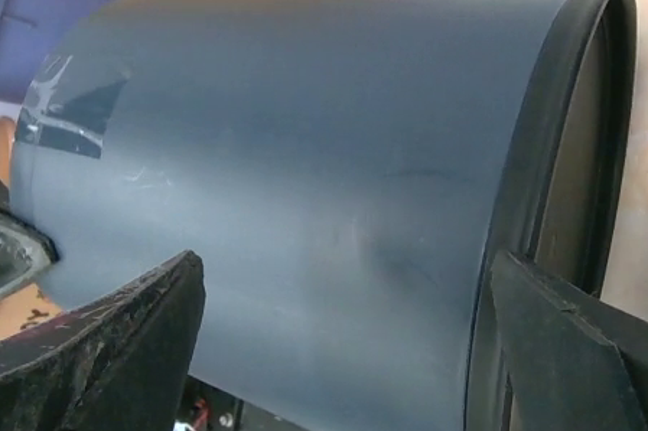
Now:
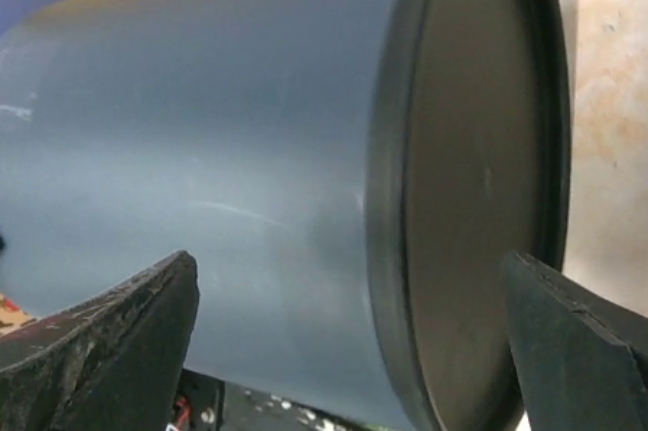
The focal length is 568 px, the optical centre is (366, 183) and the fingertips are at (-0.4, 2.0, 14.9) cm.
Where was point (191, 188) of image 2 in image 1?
[240, 210]
